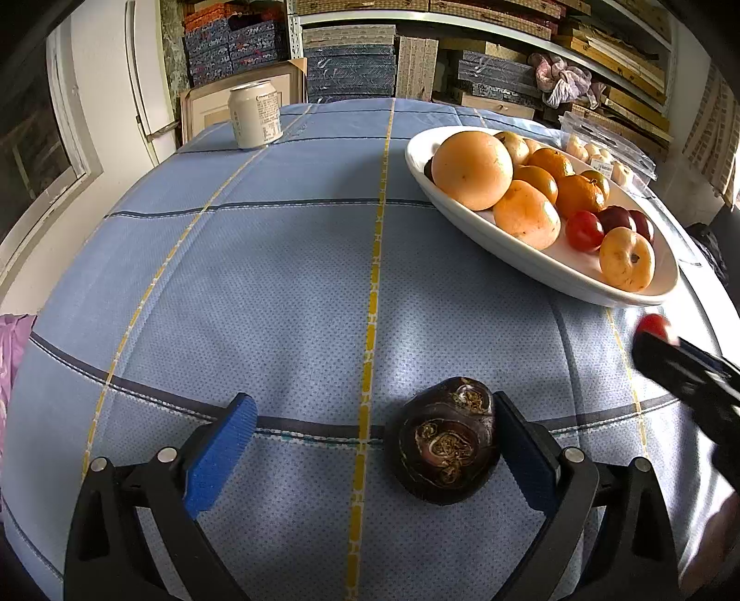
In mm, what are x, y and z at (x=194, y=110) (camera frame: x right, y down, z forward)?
(-838, -962, 881)

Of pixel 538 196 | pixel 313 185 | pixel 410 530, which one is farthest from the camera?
pixel 313 185

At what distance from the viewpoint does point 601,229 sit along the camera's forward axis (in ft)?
0.472

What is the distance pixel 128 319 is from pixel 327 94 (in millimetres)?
1293

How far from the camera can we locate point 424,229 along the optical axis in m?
0.185

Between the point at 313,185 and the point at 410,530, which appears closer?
the point at 410,530

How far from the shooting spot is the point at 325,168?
0.246m

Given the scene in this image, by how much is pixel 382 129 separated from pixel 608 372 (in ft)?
1.225

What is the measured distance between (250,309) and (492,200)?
146 millimetres

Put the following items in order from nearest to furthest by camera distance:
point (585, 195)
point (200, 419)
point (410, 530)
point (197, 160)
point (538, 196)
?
point (410, 530), point (200, 419), point (538, 196), point (585, 195), point (197, 160)

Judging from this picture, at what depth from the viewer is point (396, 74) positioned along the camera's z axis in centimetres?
89.6

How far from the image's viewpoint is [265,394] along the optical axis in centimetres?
11.8

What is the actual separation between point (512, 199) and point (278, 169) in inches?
8.75

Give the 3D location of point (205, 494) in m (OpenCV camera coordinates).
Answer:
(-0.050, 0.054, 0.062)

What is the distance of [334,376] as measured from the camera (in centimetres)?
12.4

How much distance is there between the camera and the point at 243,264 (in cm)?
16.7

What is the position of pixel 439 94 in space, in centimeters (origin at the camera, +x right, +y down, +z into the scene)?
(32.1, -105.2, 102.8)

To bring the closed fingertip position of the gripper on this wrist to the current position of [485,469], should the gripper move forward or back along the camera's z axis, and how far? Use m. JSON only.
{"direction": "back", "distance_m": 0.047}

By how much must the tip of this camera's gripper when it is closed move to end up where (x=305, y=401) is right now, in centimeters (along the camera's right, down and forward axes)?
(-2.8, 0.3, -1.4)

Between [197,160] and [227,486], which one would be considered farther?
[197,160]

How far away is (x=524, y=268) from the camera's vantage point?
0.132 meters

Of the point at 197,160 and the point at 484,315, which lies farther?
the point at 197,160

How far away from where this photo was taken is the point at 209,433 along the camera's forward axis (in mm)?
77

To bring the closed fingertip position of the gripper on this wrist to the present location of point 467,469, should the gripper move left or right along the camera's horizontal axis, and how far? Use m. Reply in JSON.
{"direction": "right", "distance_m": 0.032}

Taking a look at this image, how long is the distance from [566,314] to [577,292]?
0.026 meters

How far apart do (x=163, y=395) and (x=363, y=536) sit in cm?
11.7

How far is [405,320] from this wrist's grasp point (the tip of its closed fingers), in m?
0.038
